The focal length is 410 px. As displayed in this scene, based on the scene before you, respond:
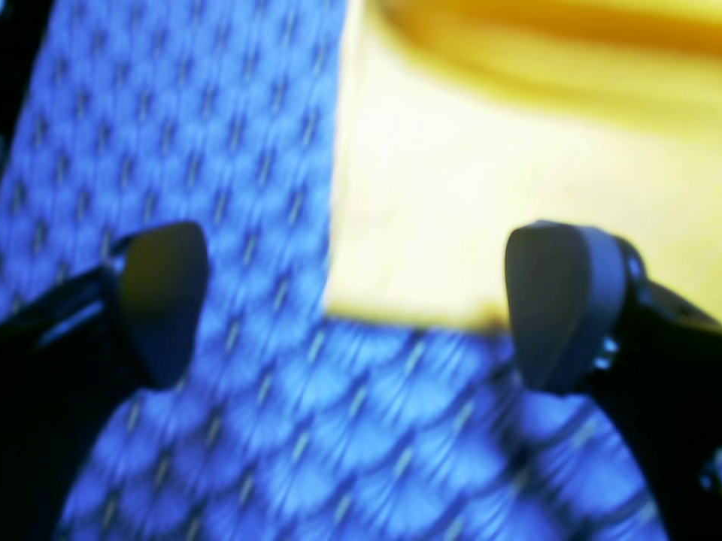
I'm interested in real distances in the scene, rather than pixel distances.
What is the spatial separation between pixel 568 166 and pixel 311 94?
0.117 metres

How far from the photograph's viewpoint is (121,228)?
198mm

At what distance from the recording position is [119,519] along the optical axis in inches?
6.42

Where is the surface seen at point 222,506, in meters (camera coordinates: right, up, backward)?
(-0.053, -0.091, -0.155)

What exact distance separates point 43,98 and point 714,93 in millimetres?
320

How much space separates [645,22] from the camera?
0.529 feet

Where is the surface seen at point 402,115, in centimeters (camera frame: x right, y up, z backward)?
(1.8, 6.7, -17.8)

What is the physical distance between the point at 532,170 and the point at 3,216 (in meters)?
0.261

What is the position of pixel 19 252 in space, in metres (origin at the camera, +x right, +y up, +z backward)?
(-0.173, 0.009, -0.205)

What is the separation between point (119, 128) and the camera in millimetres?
214

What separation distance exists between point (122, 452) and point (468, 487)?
141mm

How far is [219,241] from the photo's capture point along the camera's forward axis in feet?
0.605

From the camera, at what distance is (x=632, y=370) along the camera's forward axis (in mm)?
66

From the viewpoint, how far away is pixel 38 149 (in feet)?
0.718

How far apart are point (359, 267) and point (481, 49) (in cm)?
11.0

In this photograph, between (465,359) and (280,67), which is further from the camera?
(280,67)

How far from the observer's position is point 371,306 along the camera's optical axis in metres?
0.160

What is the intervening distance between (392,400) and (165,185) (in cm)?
14.8

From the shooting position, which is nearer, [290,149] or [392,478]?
[392,478]

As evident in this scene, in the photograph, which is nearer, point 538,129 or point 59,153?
point 538,129

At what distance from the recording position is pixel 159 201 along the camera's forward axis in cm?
19.7
